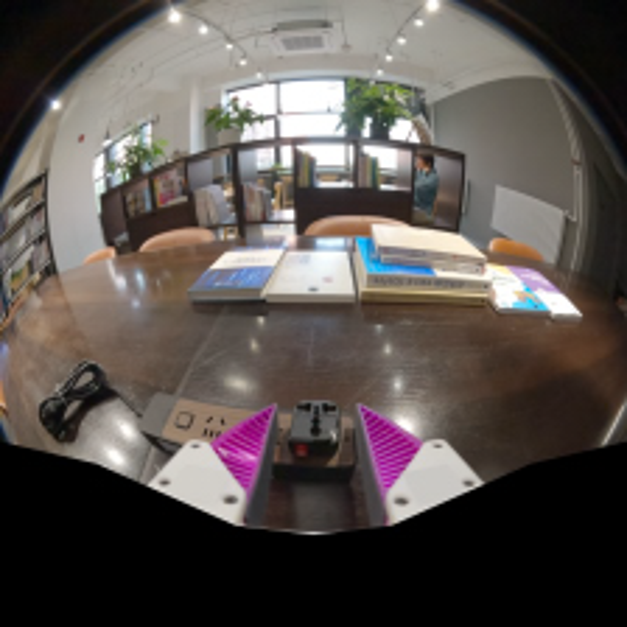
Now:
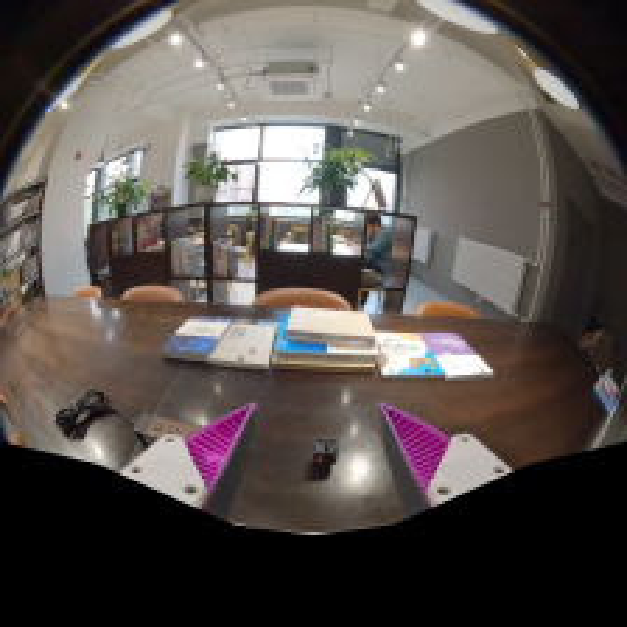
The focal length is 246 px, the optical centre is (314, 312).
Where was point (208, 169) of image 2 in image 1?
[227, 116]
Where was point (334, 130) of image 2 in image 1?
[354, 82]
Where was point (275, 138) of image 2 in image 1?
[292, 93]
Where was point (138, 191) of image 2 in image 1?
[152, 148]
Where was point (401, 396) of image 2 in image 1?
[524, 334]
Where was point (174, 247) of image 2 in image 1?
[199, 197]
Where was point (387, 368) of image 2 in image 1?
[499, 299]
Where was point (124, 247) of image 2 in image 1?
[142, 207]
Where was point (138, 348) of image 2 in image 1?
[157, 296]
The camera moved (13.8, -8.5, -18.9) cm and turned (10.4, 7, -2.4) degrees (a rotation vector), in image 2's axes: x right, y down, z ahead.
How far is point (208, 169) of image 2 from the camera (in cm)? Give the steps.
Same point in image 1: (227, 116)
Lens distortion: too large to triangulate
Depth by eye ≈ 170.9 cm
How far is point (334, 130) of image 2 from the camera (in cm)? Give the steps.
Same point in image 1: (354, 82)
Lens distortion: too large to triangulate
Depth by eye ≈ 495.3 cm
